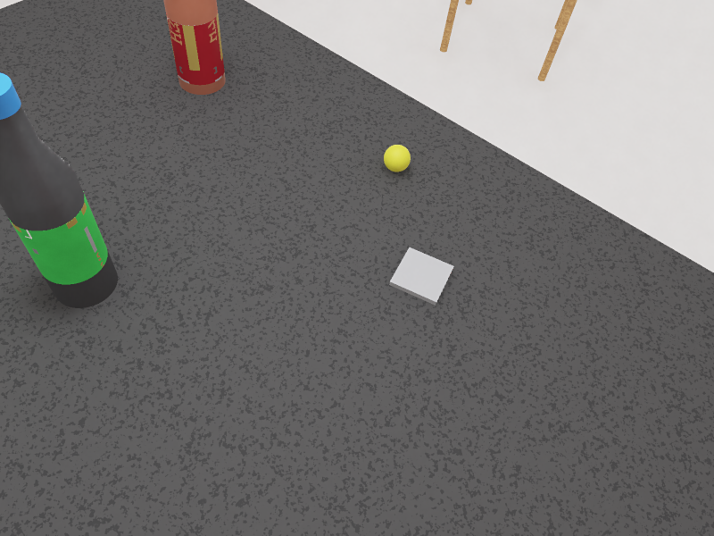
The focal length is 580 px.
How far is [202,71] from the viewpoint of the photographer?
73.3 cm

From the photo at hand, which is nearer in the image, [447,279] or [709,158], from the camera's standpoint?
[447,279]

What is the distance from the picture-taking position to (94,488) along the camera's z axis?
0.46 meters

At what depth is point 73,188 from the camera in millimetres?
466

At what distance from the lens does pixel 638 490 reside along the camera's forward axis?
19.69 inches

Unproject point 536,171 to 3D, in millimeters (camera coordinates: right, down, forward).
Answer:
(225, -120, 728)

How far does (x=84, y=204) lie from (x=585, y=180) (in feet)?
5.50

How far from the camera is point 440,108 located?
6.555 ft

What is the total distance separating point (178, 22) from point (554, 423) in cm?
59.9

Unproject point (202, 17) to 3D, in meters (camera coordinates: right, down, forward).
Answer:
(-0.181, -0.292, 0.680)

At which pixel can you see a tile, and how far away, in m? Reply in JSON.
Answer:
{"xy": [421, 275], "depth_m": 0.609}

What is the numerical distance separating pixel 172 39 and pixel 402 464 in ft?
1.84

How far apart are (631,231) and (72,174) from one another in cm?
59.0

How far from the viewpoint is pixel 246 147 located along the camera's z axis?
709mm

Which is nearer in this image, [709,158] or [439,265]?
[439,265]

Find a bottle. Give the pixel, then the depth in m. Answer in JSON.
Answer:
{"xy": [50, 211], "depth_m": 0.456}

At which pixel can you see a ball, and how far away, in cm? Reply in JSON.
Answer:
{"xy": [396, 158], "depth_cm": 68.2}

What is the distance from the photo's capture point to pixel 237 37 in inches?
33.24

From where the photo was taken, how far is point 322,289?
595 millimetres
